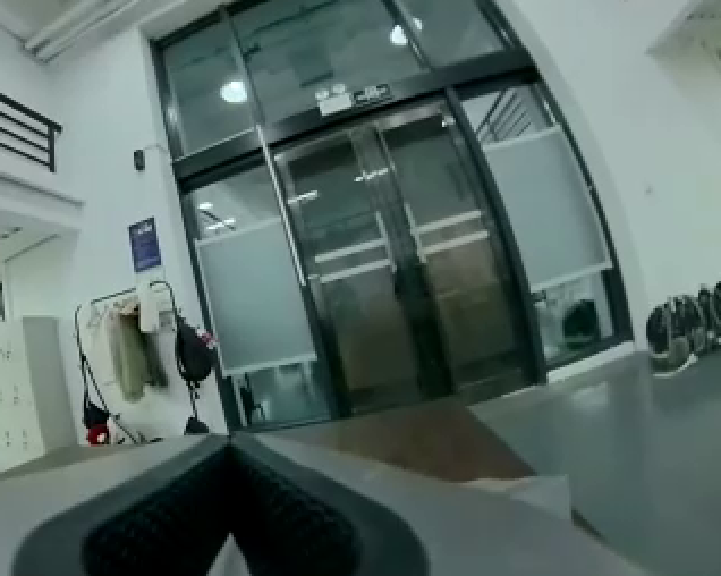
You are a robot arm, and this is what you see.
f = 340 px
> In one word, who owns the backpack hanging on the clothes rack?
Unknown
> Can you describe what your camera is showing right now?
A tilted indoor view shows dark-framed glass double doors in a white wall, with a rack of hanging clothes and bags to the left and part of a gripper in the foreground.
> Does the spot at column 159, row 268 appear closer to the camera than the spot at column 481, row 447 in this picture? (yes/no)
no
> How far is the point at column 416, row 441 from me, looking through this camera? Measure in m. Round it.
0.6 m
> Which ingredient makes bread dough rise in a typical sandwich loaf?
Yeast
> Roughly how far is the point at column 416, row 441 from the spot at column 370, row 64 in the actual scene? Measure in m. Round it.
3.2 m
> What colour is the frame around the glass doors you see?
Black or dark grey
